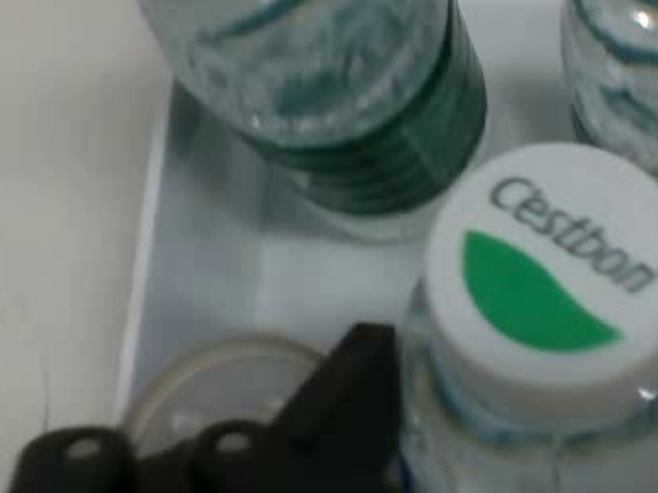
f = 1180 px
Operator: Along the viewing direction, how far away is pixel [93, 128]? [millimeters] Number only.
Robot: 376
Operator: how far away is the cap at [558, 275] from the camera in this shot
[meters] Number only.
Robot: 0.154
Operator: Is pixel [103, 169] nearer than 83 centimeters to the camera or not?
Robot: yes
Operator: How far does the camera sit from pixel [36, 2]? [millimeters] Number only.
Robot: 393
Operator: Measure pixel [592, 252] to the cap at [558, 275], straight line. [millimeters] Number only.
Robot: 6
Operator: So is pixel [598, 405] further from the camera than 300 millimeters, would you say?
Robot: no
